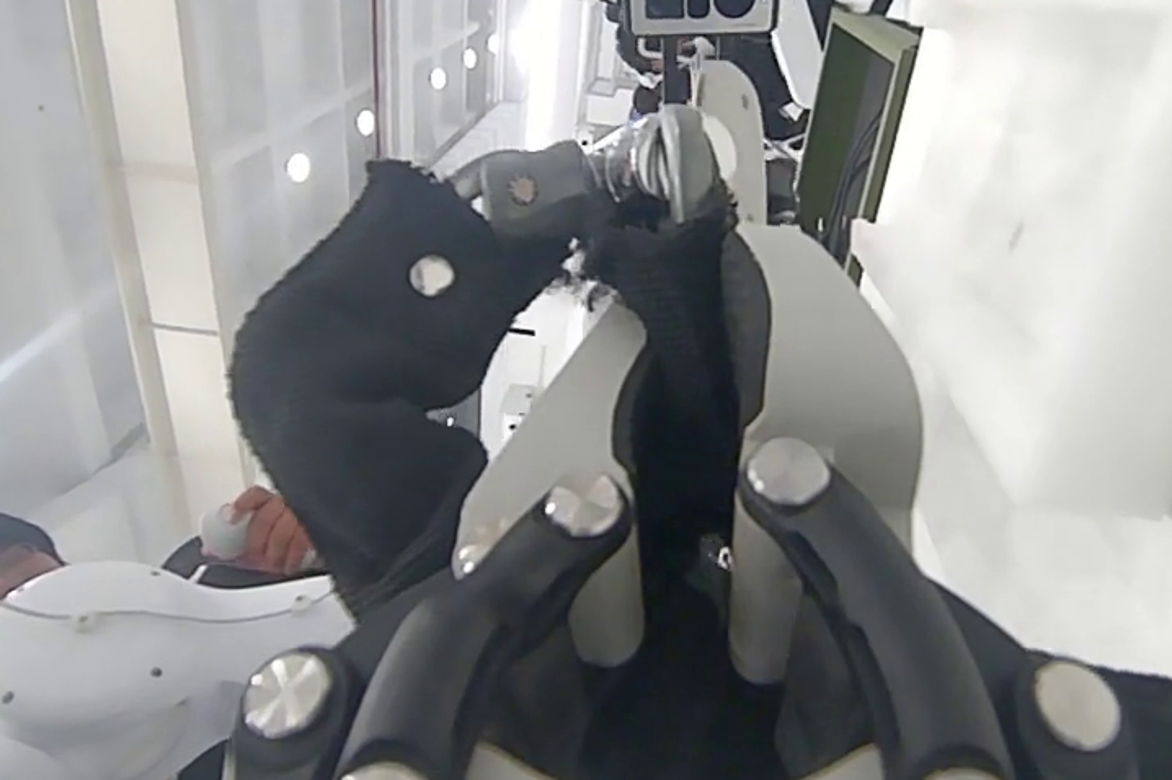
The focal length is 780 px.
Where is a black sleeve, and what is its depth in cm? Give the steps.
Pixel: (343, 361)
Endpoints: (309, 536), (444, 184)
Apparent span = √((444 - 309)² + (536 - 184)²) = 377 px
Actual span ≈ 5.4 cm
Distance from the camera = focal length × actual span / apparent span = 780 × 5.4 / 377 = 11.2 cm
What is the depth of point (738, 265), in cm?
11.5
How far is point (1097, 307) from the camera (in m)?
0.208
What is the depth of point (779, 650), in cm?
9.4
